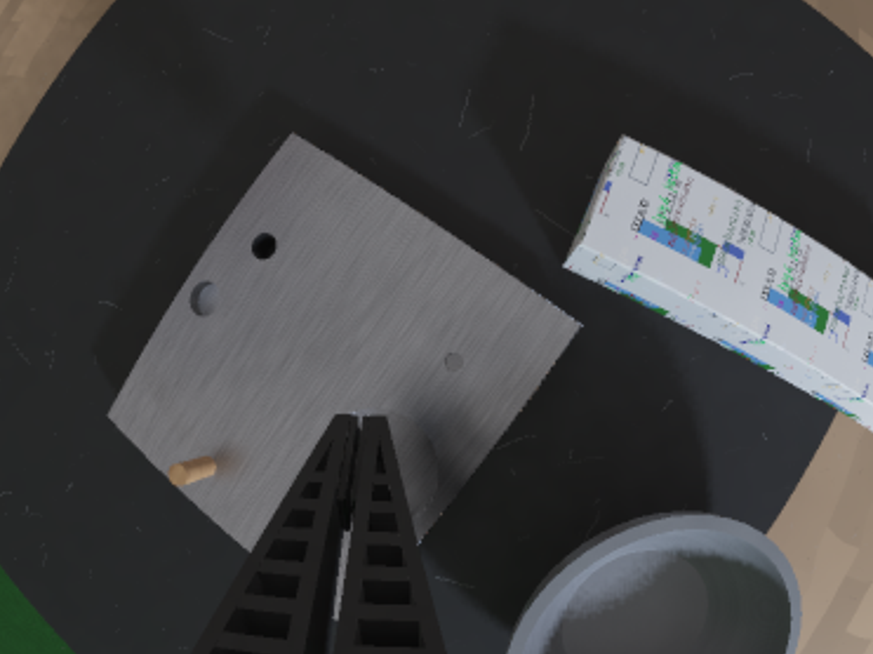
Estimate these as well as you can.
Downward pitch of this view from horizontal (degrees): 83
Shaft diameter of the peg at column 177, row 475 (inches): 0.3
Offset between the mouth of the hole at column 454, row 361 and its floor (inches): 0.2
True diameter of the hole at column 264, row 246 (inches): 0.4
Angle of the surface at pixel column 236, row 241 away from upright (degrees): 90
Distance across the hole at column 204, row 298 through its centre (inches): 0.5
